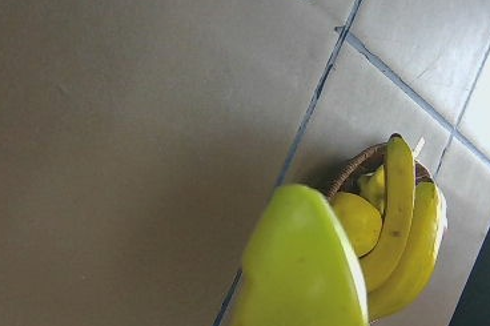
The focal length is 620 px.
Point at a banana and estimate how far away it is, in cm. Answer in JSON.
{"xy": [416, 268], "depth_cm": 68.3}
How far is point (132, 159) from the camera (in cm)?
47.4
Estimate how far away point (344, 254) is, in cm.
15.8
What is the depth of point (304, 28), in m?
0.59
